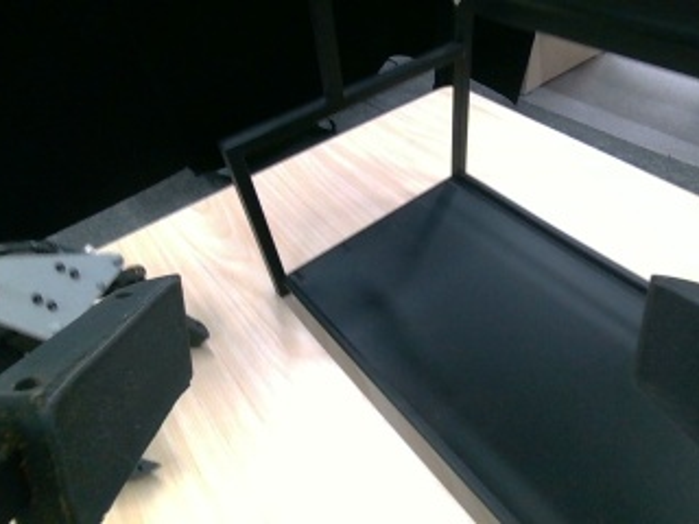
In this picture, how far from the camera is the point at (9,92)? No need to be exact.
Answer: approx. 1065mm
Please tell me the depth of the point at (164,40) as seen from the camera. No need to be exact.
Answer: approx. 1141mm
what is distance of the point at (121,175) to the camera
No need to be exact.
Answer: approx. 1308mm
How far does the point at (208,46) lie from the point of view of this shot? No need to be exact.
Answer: approx. 1205mm
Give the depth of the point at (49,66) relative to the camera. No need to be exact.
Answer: approx. 1081mm
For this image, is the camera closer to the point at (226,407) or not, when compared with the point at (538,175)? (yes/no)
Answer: yes
